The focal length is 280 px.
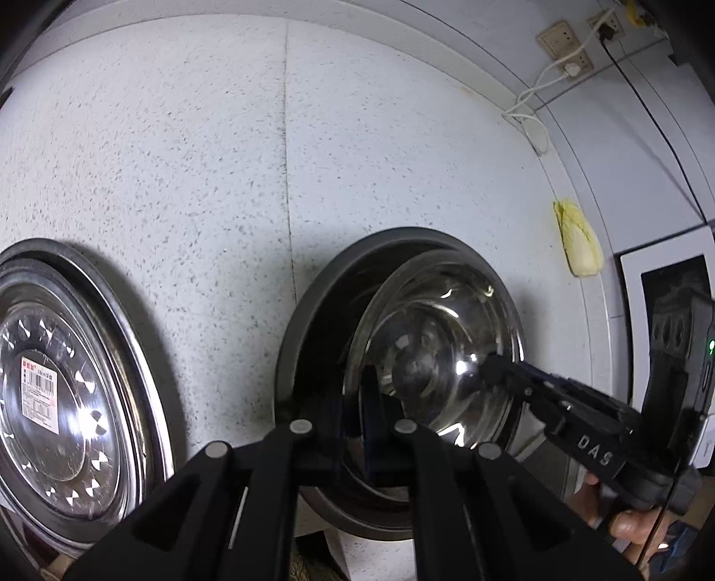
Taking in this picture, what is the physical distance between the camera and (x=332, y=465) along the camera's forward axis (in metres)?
0.066

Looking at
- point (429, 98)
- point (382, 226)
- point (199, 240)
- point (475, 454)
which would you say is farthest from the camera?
point (429, 98)

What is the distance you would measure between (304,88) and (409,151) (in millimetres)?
132

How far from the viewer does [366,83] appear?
0.846ft

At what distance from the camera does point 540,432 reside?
0.929 feet

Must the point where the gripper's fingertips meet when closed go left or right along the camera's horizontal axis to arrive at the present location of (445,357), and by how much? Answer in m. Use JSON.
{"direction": "right", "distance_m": 0.064}

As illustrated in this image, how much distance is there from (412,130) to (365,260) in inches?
8.89

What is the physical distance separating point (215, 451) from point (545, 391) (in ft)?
0.586

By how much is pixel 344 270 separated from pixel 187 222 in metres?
0.110

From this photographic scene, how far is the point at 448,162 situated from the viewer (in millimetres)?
283

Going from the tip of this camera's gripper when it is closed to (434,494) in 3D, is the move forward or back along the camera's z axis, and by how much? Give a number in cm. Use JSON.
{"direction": "back", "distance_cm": 8.1}

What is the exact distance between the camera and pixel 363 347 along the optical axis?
0.121 metres

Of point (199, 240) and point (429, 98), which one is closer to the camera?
point (199, 240)

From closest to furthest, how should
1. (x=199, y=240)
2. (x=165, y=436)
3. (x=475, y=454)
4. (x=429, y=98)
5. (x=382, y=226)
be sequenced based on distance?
(x=475, y=454) < (x=165, y=436) < (x=199, y=240) < (x=382, y=226) < (x=429, y=98)

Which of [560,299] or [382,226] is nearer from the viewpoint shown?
[382,226]

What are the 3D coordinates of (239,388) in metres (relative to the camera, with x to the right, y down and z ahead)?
(-0.070, 0.054, 0.145)

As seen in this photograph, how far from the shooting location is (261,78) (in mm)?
195

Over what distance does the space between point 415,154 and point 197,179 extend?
0.218 metres

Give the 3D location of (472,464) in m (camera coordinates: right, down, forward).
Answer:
(0.035, 0.050, 0.064)

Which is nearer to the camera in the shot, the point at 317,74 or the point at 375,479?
the point at 375,479

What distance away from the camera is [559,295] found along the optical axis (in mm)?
362

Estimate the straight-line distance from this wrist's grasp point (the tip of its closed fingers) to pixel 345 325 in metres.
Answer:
0.024

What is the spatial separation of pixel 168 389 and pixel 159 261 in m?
0.077

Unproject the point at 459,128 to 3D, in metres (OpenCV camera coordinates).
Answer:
(0.152, -0.250, 0.323)

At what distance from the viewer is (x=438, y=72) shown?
0.360 metres

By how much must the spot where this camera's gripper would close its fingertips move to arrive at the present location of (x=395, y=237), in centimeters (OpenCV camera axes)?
(2.2, -6.9, 1.8)

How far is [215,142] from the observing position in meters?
0.166
